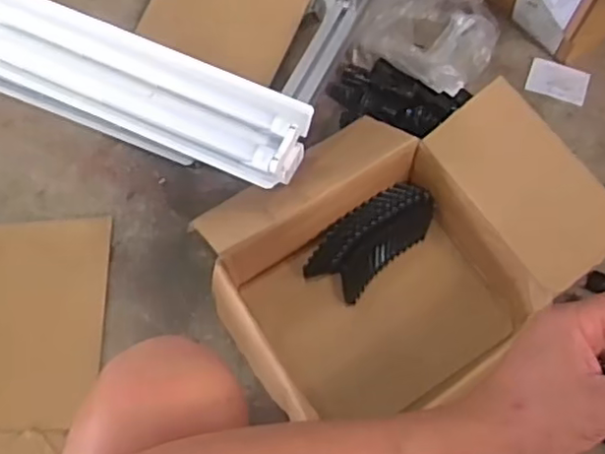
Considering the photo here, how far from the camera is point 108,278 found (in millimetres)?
916

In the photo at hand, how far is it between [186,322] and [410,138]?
1.293 ft

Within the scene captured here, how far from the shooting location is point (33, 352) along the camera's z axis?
0.879 metres

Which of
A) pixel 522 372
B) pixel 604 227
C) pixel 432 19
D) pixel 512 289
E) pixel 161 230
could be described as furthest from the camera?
pixel 432 19

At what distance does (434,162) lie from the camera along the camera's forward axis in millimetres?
829

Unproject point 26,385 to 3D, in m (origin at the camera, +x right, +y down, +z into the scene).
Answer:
(-0.367, 0.210, 0.867)

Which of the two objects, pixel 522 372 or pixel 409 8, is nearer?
pixel 522 372

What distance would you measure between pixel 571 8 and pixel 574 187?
0.279 metres

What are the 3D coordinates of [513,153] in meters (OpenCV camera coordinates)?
(0.266, -0.093, 0.793)

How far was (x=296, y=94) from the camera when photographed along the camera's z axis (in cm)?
85.1

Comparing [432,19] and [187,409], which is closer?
[187,409]

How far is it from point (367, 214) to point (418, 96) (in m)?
0.231

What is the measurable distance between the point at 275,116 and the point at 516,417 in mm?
509

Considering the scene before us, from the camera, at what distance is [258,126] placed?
779mm

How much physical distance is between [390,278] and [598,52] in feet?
1.867

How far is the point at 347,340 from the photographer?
2.863ft

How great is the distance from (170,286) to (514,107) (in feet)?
1.724

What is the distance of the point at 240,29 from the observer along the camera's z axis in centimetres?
100.5

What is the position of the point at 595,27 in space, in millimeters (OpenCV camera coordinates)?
(434, -296, 923)

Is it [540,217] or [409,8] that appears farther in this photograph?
[409,8]

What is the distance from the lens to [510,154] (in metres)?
0.793

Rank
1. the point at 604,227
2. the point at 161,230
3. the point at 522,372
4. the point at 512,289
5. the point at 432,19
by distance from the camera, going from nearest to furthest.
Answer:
the point at 522,372 < the point at 604,227 < the point at 512,289 < the point at 161,230 < the point at 432,19

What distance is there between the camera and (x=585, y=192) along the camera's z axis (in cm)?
76.3
